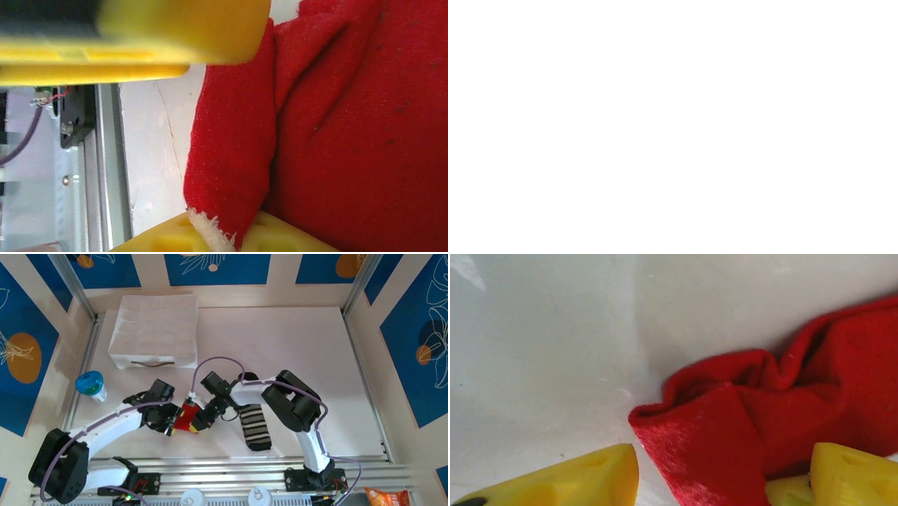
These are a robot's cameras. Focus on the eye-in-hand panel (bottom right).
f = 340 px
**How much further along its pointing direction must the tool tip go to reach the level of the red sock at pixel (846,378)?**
Roughly 2.4 cm.

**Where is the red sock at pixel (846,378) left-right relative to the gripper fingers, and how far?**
Right by 4.0 cm.

